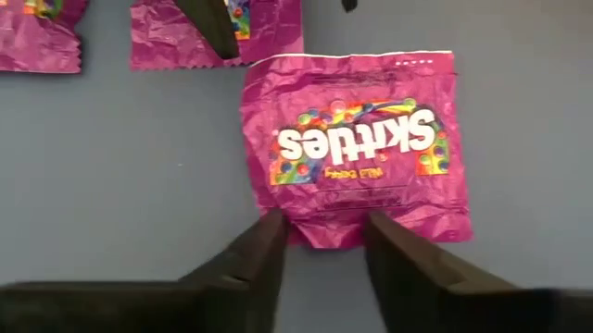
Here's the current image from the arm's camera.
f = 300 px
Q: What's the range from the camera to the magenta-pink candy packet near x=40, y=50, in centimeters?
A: 11.3
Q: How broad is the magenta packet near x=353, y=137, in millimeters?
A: 75
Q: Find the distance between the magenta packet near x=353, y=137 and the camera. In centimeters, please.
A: 10.3
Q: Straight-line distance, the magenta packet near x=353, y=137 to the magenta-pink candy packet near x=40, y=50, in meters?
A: 0.121
